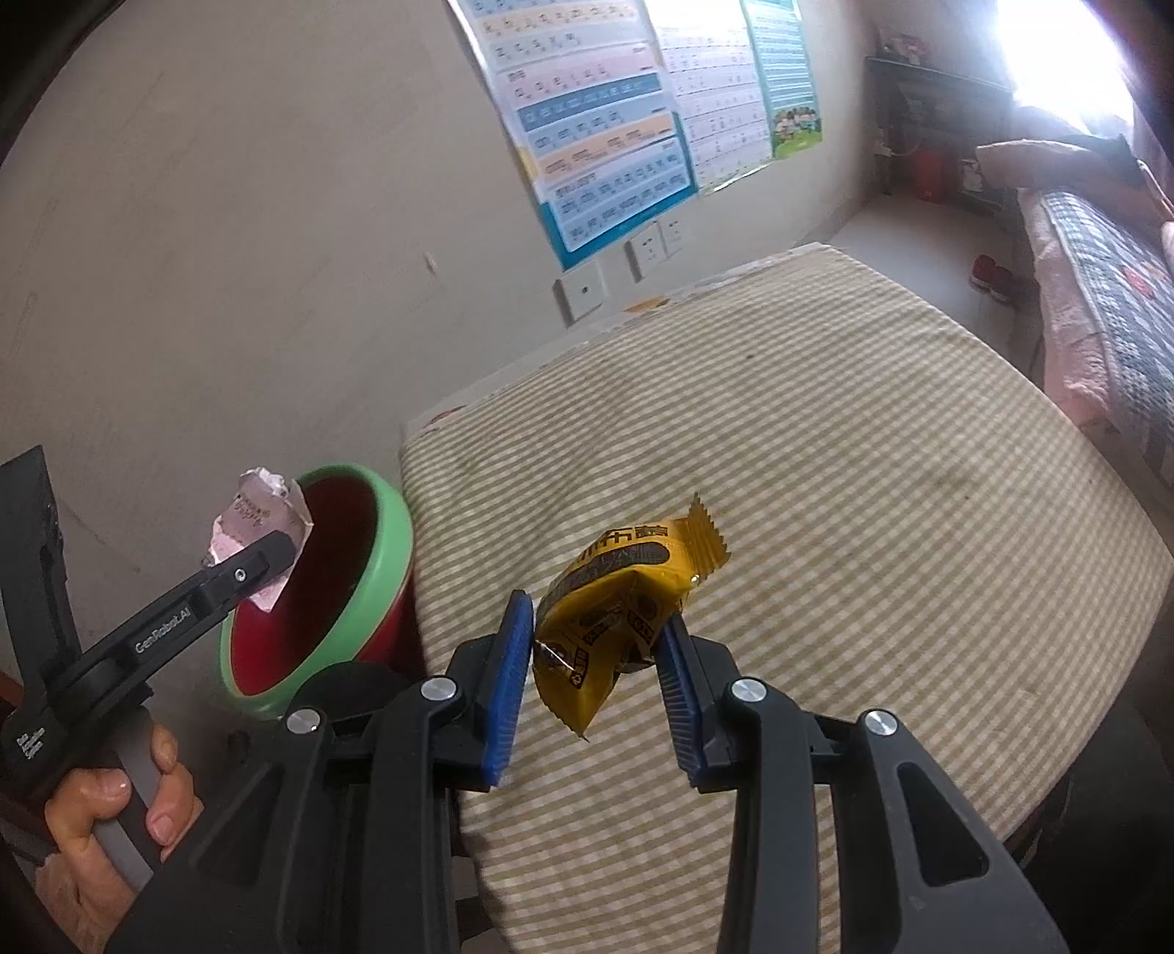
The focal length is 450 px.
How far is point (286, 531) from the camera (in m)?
0.180
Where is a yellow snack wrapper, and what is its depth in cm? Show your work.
Position in the image: (601, 617)
Edge pixels: (538, 689), (705, 509)
Size in the image = √((705 − 538)² + (689 − 509)²) = 246 px
Physical size ≈ 6.5 cm
Depth = focal length × physical size ÷ size in the image = 450 × 6.5 ÷ 246 = 11.9 cm
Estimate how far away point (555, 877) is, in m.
0.170
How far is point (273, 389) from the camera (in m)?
0.450
